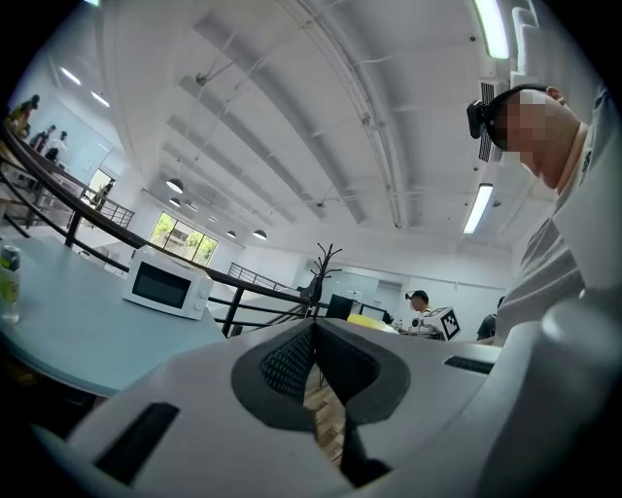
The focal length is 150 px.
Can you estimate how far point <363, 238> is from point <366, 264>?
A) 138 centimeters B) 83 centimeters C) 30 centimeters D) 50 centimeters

B) 83 centimeters

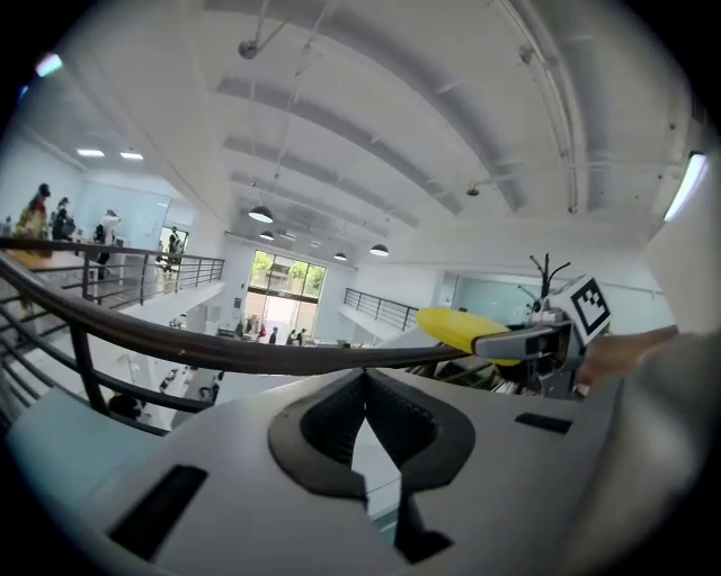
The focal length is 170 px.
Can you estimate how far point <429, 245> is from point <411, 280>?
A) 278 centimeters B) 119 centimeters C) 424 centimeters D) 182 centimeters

B) 119 centimeters

